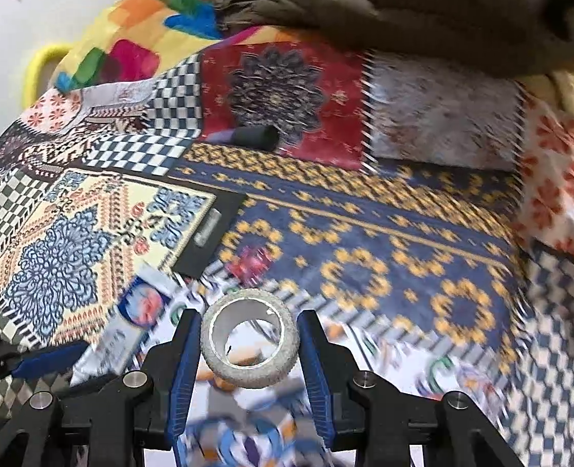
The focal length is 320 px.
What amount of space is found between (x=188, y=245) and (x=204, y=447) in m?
0.128

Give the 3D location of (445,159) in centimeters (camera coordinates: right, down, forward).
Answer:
(14.0, -6.4, 24.6)

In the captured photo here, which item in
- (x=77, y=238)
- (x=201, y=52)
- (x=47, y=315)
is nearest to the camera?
(x=47, y=315)

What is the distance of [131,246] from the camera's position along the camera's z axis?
212 mm

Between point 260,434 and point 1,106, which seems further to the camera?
point 1,106

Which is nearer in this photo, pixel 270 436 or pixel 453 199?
pixel 270 436

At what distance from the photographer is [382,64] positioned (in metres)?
0.253

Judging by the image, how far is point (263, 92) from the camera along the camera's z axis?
1.014ft

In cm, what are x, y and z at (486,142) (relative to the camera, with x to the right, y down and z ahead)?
(17.7, -7.8, 22.8)

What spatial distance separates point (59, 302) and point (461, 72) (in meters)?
0.384

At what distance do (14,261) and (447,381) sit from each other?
0.362 m

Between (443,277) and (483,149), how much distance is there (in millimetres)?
141

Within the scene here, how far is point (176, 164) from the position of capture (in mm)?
261

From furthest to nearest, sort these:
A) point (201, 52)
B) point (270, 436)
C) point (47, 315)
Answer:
1. point (201, 52)
2. point (47, 315)
3. point (270, 436)

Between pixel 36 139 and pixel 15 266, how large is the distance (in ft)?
1.122

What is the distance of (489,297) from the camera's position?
0.517 feet

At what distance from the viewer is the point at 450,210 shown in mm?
198

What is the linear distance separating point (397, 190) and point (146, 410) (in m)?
0.202

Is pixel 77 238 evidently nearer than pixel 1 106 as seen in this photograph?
Yes

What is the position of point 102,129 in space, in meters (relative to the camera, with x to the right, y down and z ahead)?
(-0.292, -0.172, 0.428)

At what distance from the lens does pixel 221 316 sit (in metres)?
0.115

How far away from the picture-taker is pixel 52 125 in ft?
1.577

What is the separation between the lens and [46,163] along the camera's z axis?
12.74 inches
